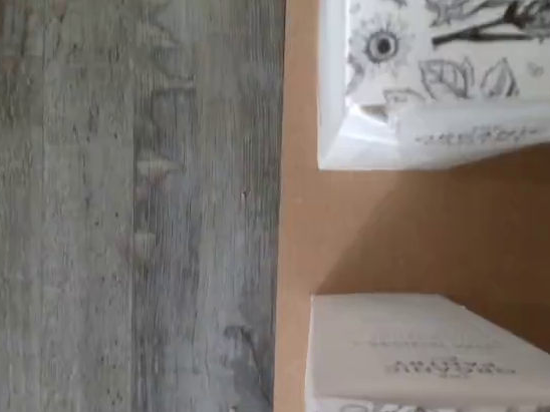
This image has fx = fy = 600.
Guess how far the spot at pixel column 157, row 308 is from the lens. 379 mm.
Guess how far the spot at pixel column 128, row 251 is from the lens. 380 mm.
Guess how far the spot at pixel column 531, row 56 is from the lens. 118 mm.
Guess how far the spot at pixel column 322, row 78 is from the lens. 245 mm.
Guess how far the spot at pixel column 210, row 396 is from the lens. 379 mm.
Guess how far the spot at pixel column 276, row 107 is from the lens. 379 mm.
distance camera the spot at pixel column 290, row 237 308 mm.
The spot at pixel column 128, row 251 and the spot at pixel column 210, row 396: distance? 104 mm.
